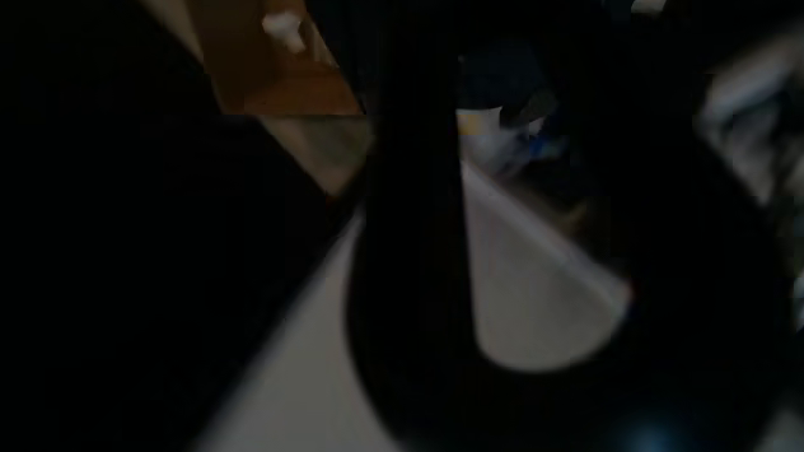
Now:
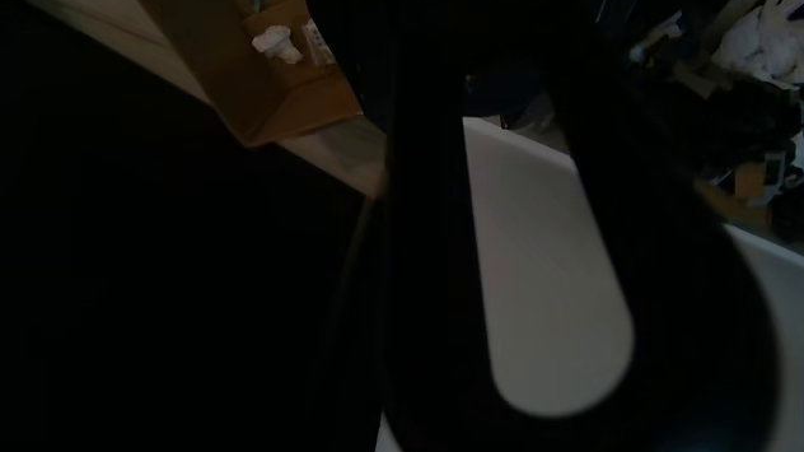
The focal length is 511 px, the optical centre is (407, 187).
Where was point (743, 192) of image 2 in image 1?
hidden
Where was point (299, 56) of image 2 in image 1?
[302, 47]
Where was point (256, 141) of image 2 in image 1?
[237, 111]
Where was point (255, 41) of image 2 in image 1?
[264, 20]
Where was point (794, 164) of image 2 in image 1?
hidden
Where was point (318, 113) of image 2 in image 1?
[302, 102]
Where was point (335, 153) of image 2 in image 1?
[310, 147]
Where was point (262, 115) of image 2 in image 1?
[252, 89]
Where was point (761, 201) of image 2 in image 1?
hidden
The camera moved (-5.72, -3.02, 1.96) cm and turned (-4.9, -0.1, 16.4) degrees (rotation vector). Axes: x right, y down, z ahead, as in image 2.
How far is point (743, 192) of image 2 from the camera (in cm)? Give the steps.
Same point in image 1: hidden, so can't triangulate
Depth ≈ 63.1 cm
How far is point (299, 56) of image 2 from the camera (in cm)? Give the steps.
Same point in image 1: (302, 47)
Lens distortion: small
Corrected for the turn = (302, 47) rotated by (4.9, 0.1, -16.4) degrees = (258, 36)
Shift in x = 258 - 299 = -41 px
Pixels from centre = 258 - 407 = -149 px
Depth = (focal length × move right - pixels from centre × move ahead) / shift = (511 × (-5.72) - (-149) × 1.96) / (-41) = (-2922.92 - (-292.04)) / (-41) = -2630.88 / (-41) = 64.2 cm
